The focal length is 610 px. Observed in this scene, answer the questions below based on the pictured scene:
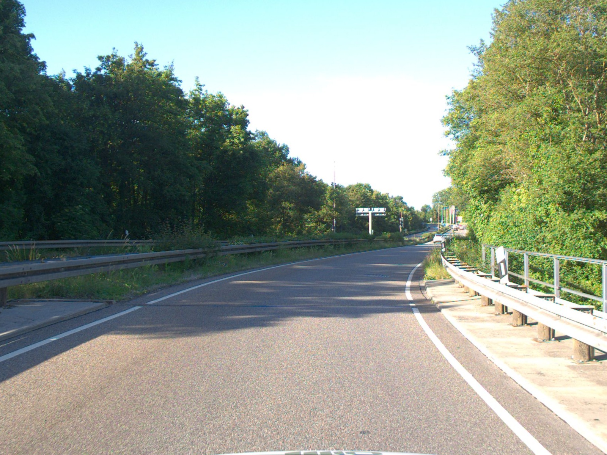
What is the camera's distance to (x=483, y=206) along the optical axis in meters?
38.1

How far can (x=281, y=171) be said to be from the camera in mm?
68696

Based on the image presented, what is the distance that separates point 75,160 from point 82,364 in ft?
91.9

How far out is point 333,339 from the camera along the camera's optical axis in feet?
28.3

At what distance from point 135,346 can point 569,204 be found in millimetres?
13715

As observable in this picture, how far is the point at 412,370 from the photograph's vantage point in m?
6.85

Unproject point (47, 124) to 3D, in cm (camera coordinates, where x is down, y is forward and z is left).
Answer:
(-481, 2981, 1246)

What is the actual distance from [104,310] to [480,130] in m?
26.8

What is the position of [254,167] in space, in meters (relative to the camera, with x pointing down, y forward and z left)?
(-4.68, 49.69, 3.97)

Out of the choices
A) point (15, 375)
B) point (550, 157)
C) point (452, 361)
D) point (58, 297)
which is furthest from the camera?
point (550, 157)

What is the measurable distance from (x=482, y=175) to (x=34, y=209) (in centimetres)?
2256

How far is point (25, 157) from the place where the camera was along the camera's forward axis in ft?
87.0

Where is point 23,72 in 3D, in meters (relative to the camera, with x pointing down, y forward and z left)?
(-6.23, 25.75, 11.80)

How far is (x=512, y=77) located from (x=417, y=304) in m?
10.2

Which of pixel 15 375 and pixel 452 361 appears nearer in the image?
pixel 15 375

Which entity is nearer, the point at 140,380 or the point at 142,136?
the point at 140,380

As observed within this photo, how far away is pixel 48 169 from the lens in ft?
97.3

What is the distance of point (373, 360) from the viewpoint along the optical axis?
7.24 metres

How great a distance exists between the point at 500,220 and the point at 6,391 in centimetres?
1968

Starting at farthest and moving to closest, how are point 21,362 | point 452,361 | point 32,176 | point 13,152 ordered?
point 32,176 > point 13,152 > point 452,361 > point 21,362

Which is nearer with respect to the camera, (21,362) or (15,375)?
(15,375)

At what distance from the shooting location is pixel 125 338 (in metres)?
7.99

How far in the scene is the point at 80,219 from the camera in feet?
104
